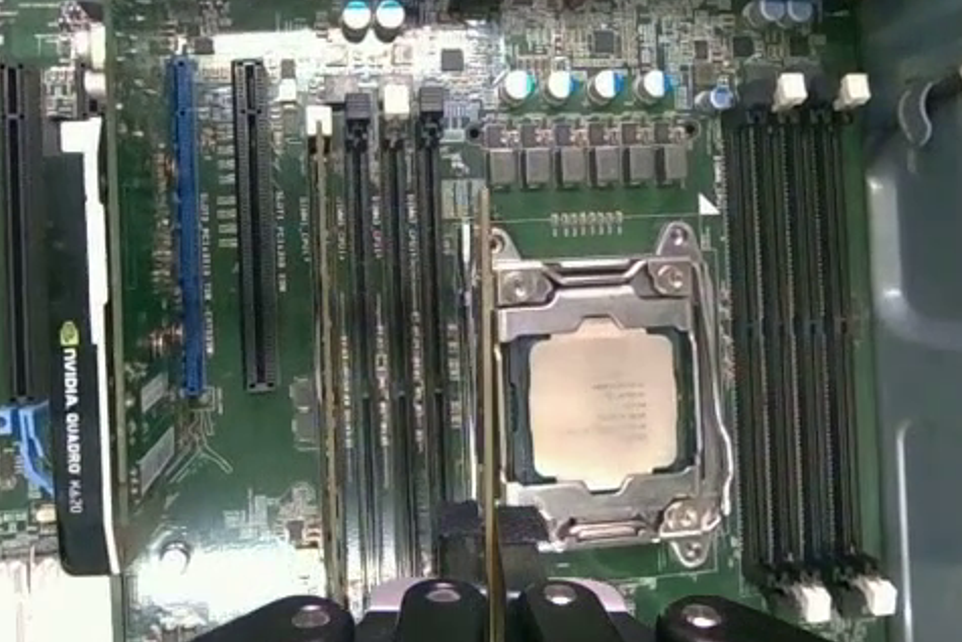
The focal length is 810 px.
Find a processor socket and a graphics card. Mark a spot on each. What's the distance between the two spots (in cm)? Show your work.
Processor socket: pixel (604, 402), depth ~ 22.8 cm
Graphics card: pixel (73, 402), depth ~ 15.2 cm
Gap in the image plane ~ 11.8 cm
Depth gap = 22.8 - 15.2 = 7.6 cm
Straight-line distance = sqrt(gap in the image plane**2 + depth gap**2) = sqrt(11.8**2 + 7.6**2) = 14.0 cm
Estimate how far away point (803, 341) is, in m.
0.241
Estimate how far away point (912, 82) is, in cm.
22.9
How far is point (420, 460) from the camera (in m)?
0.227
